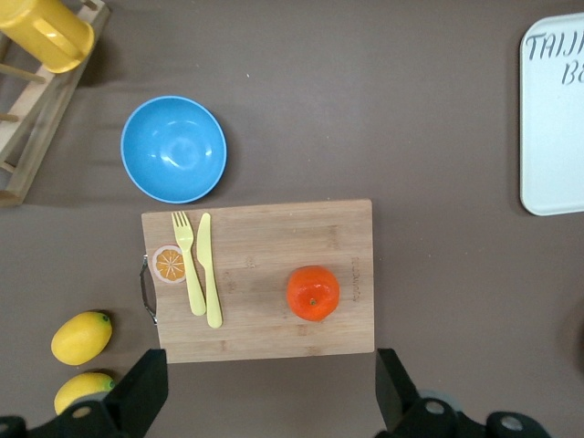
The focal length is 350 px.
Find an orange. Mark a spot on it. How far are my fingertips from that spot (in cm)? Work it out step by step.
Where the fingertips would meet: pixel (272, 356), depth: about 16.4 cm
Orange: pixel (313, 292), depth: about 46.5 cm
Ahead = object depth - fingertip depth = 46.5 - 16.4 = 30.1 cm
Right of the fingertips: about 3.5 cm
Down from the fingertips: about 2.9 cm
Distance = sqrt(ahead^2 + right^2 + down^2) = sqrt(30.1^2 + 3.5^2 + 2.9^2) = 30.4 cm
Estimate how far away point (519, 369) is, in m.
0.563
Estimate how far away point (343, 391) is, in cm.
56.8
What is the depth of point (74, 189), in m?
0.509
